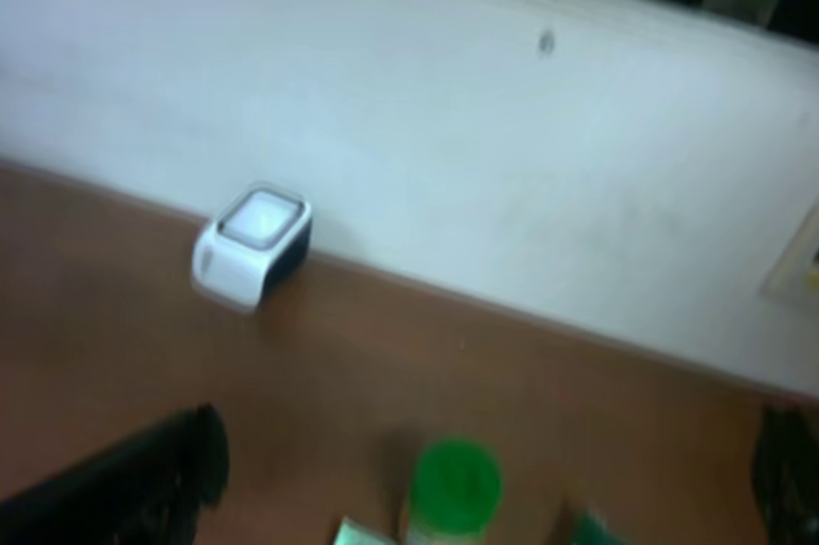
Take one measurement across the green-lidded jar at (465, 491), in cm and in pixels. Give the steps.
True size ~ 6.3 cm
Edge pixels: (411, 491), (500, 491)
Size in pixels = 500 - 411 = 89 px
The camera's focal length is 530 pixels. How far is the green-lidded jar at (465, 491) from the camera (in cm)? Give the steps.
Depth = focal length * true size / size in pixels = 530 * 6.3 / 89 = 37.5 cm
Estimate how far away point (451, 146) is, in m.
0.618
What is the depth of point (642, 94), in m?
0.558
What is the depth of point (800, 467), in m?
0.080
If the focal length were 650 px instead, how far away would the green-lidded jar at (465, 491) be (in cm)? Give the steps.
Depth = focal length * true size / size in pixels = 650 * 6.3 / 89 = 46.0 cm
